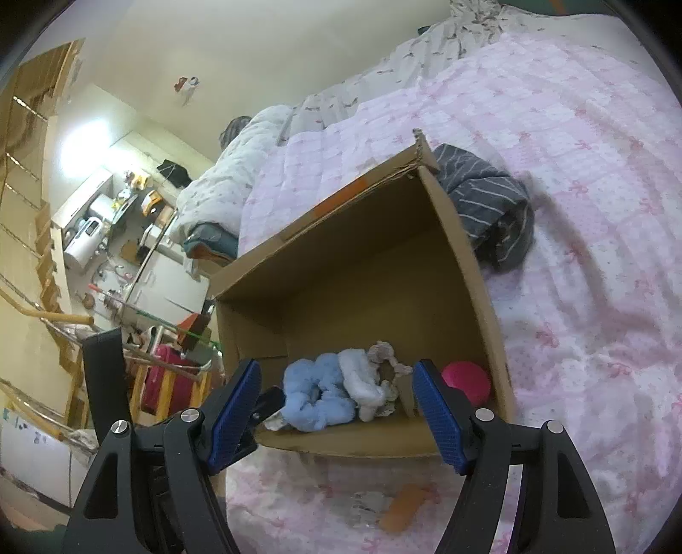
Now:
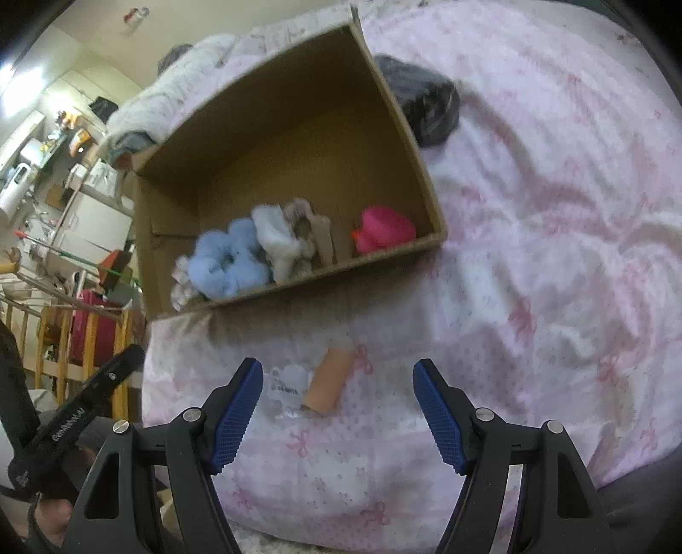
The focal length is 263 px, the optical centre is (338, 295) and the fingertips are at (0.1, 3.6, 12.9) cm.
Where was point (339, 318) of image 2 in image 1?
[417, 461]
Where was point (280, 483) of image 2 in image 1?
out of view
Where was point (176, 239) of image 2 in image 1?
[263, 360]
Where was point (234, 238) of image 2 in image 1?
[321, 373]
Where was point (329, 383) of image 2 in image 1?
[404, 508]
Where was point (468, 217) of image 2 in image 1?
[540, 364]
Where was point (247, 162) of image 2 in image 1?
[328, 290]
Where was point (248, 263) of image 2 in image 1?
[335, 399]
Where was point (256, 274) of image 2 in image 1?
[343, 410]
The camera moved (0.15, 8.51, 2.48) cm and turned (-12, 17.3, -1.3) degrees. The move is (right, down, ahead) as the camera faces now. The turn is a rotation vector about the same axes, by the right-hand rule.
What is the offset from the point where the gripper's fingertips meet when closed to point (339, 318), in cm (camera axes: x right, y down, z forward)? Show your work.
Same point in image 1: (417, 461)
Lens distortion: too large to triangulate
Estimated depth ≈ 20.8 cm
Right of the camera = (x - centre x) × depth / focal length = (339 - 338) × 20.8 / 263 = 0.1 cm
Down from the camera = (y - centre y) × depth / focal length = (318 - 295) × 20.8 / 263 = 1.8 cm
Offset = (right, down, depth) - fingertips = (0.1, 1.8, 20.8) - (0.1, 3.6, 12.9) = (0.0, -1.8, 7.9) cm
Is that point where the fingertips would close? no
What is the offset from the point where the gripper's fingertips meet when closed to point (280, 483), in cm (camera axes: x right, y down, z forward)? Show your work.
Same point in image 1: out of view, so can't triangulate
Estimated depth ≈ 17.6 cm
Right of the camera ≈ -4.9 cm
Down from the camera ≈ 15.9 cm
Offset = (right, down, depth) - fingertips = (-4.9, 15.9, 17.6) - (0.1, 3.6, 12.9) = (-5.0, 12.3, 4.7) cm
Is that point where the fingertips would close? no
